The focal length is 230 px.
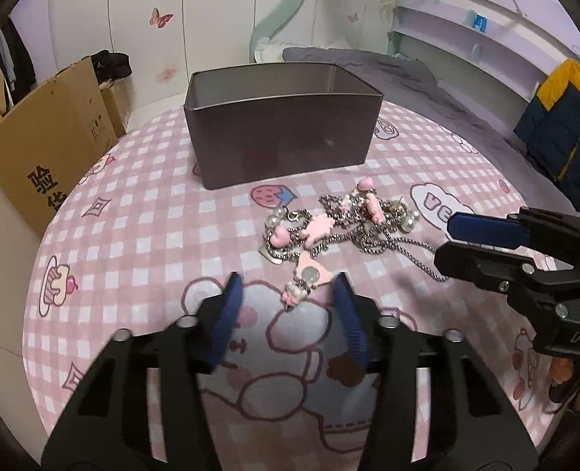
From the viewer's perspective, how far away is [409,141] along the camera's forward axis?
0.23 meters

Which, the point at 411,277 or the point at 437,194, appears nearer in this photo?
the point at 411,277

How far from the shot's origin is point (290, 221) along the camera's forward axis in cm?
15.2

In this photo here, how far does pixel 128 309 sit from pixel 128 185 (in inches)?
4.44

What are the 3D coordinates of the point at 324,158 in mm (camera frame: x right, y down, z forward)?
(27, -61, 174)

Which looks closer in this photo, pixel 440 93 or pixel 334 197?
pixel 334 197

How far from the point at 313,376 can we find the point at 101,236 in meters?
0.17

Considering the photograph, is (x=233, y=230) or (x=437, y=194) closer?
(x=233, y=230)

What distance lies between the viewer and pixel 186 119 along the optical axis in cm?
11.8

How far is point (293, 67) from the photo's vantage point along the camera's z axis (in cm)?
18.1

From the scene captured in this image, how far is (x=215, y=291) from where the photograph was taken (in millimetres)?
122

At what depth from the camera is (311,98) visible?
0.13m

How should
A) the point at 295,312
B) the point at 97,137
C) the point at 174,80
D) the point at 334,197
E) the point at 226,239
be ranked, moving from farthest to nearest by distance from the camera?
the point at 174,80, the point at 97,137, the point at 334,197, the point at 226,239, the point at 295,312

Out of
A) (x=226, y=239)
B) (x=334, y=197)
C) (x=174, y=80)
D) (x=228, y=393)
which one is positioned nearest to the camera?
(x=228, y=393)

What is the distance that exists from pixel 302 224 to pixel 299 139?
0.195 feet

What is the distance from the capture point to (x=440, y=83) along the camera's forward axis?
111.2 centimetres

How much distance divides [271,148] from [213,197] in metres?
0.05

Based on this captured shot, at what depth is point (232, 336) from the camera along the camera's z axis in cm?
10.9

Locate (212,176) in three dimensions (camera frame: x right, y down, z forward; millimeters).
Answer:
(-56, -42, 157)

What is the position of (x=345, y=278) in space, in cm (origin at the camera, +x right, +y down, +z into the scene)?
(2.8, 2.2, 11.4)

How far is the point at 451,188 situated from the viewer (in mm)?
184

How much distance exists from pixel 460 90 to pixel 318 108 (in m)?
1.66

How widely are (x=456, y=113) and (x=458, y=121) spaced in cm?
10.5
